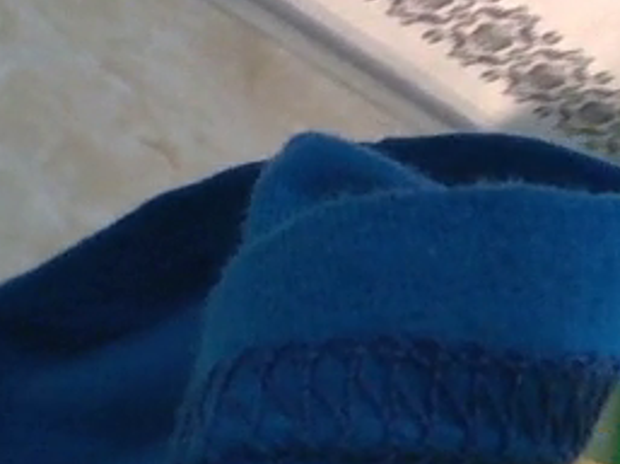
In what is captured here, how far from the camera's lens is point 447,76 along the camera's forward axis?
68.8 cm

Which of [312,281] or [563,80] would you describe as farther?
[563,80]

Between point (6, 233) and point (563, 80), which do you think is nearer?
point (6, 233)

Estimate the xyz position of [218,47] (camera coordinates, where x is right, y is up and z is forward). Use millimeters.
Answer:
(-55, 113, 580)

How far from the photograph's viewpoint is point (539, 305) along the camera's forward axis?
0.060 m

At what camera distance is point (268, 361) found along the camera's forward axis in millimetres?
63

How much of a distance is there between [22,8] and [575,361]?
1.606 feet

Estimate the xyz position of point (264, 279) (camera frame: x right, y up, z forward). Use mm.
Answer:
(-3, -3, 67)

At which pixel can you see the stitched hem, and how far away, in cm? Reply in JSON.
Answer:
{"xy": [396, 351], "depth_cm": 6.1}

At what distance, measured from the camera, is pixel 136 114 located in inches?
20.73

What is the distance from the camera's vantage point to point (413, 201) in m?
0.063

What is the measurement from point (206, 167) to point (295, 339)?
48.8cm

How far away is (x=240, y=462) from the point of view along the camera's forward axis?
6.3 centimetres

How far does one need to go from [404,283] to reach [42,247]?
0.427 m

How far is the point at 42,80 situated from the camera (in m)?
0.496

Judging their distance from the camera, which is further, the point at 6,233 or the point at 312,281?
the point at 6,233

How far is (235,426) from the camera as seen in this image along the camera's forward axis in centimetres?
6.3
